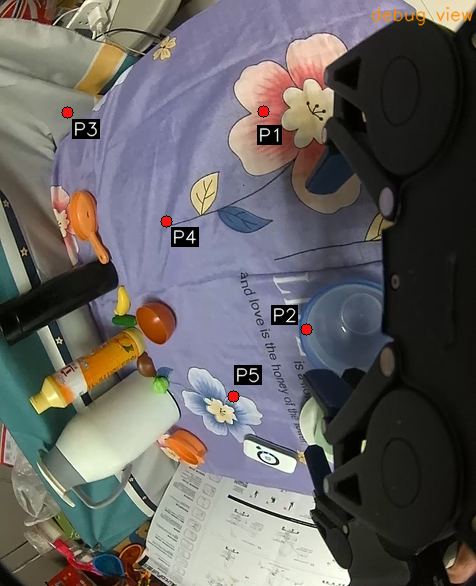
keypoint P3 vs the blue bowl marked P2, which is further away Keypoint P3
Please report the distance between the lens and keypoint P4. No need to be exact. Approx. 334 mm
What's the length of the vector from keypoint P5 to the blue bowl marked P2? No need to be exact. Approx. 216 mm
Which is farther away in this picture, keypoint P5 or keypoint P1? Keypoint P5
